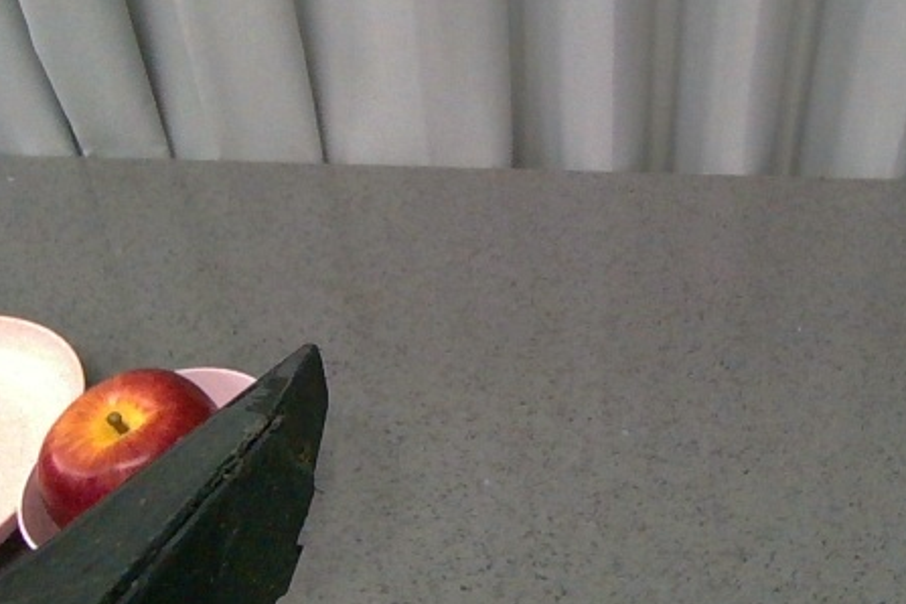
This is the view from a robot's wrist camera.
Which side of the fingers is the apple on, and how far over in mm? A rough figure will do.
left 205 mm
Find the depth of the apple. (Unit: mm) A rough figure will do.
about 360 mm
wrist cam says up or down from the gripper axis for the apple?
down
